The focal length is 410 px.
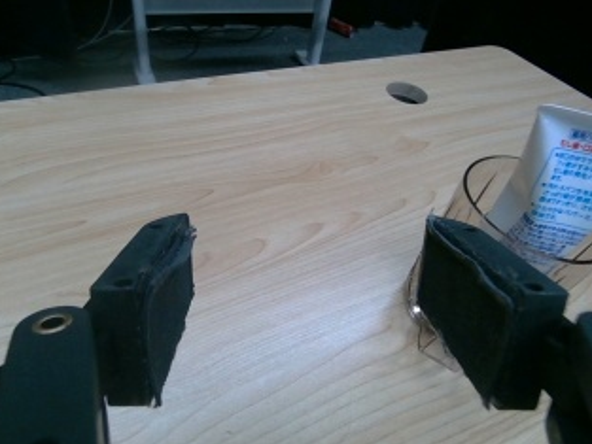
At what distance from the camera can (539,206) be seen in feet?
0.619

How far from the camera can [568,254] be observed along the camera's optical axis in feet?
0.679

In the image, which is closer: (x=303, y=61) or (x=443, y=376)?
(x=443, y=376)

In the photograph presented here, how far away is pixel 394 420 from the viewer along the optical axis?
0.231 meters

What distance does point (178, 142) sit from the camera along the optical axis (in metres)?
0.362

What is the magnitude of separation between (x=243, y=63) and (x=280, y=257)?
1.693m

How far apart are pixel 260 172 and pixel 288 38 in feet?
6.246

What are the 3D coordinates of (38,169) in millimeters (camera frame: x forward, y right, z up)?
(311, -205, 42)

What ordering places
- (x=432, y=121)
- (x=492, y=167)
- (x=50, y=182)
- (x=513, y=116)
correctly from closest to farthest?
(x=492, y=167) → (x=50, y=182) → (x=432, y=121) → (x=513, y=116)

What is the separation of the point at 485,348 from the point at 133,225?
0.263 meters

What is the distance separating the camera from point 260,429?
21.4 cm

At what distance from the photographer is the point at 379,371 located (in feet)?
0.817

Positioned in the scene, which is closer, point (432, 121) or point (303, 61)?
point (432, 121)

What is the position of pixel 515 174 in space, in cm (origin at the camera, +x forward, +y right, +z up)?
(20.4, 10.5, 2.3)

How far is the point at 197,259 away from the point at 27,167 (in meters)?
0.165

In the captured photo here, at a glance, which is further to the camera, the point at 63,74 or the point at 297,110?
the point at 63,74

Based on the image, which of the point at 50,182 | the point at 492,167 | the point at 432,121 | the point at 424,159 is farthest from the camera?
the point at 432,121

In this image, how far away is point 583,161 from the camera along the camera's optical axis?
18.3cm

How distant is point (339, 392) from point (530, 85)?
1.680 feet

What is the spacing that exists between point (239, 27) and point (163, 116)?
1860mm

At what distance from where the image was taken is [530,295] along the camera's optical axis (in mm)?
69

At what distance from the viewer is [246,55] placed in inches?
73.00

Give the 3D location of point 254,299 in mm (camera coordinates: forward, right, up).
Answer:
(267, -28, -51)
